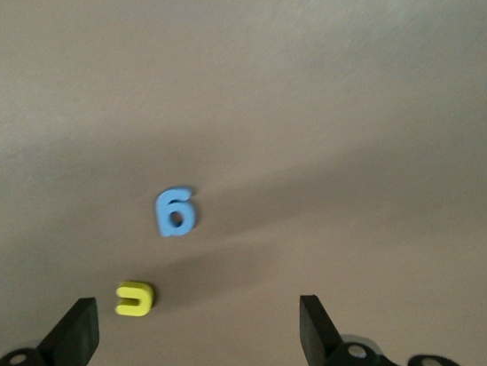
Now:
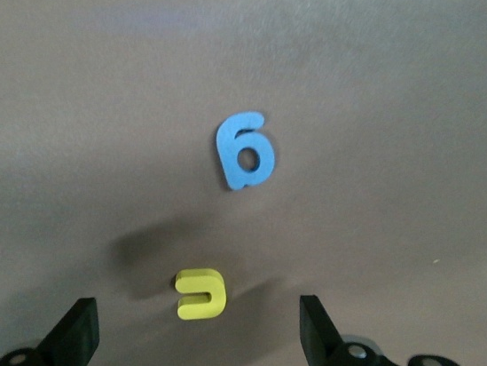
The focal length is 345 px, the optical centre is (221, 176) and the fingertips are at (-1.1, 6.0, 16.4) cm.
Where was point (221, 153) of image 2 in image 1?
[157, 213]
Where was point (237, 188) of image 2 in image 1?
[165, 236]
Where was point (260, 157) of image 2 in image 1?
[184, 218]
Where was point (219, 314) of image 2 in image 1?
[144, 314]
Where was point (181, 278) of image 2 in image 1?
[122, 287]
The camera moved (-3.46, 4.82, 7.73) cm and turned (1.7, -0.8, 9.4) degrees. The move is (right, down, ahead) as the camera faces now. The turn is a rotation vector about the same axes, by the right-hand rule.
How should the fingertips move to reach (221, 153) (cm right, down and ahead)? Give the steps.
Same point in image 1: (157, 213)
Lens distortion: small
With the camera's turn undone = (157, 213) rotated by (-1.7, 0.8, -9.4) degrees = (169, 233)
Shift in y = 233 - 153 = 80 px
Pixels from centre = 233 - 176 = 57 px
Depth = (focal length · move down - pixels from centre · move ahead) / shift = (345 · 4.82 - 57 · 7.73) / 80 = (1662.9 - 440.61) / 80 = 1222.29 / 80 = 15.3 cm
Right of the camera = (x - centre x) · depth / focal length = (221 - 221) · 15.3 / 345 = 0.0 cm
Down from the camera = (y - centre y) · depth / focal length = (153 - 176) · 15.3 / 345 = -1.0 cm
From the fingertips = (right, down, depth) - fingertips = (0.0, -1.0, 15.3) - (-1.1, 6.0, 16.4) = (1.1, -7.0, -1.1) cm
Between the fingers? no
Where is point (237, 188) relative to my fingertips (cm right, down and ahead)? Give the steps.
Same point in image 1: (165, 236)
Lens distortion: small
With the camera's turn undone = (165, 236) rotated by (-1.7, 0.8, -9.4) degrees = (181, 254)
Shift in y = 254 - 188 = 66 px
Pixels from centre = 254 - 176 = 78 px
Depth = (focal length · move down - pixels from centre · move ahead) / shift = (345 · 4.82 - 78 · 7.73) / 66 = (1662.9 - 602.94) / 66 = 1059.96 / 66 = 16.1 cm
Right of the camera = (x - centre x) · depth / focal length = (237 - 221) · 16.1 / 345 = 0.7 cm
Down from the camera = (y - centre y) · depth / focal length = (188 - 176) · 16.1 / 345 = 0.6 cm
From the fingertips = (right, down, depth) - fingertips = (0.7, 0.6, 16.1) - (-1.1, 6.0, 16.4) = (1.8, -5.4, -0.3) cm
Between the fingers? no
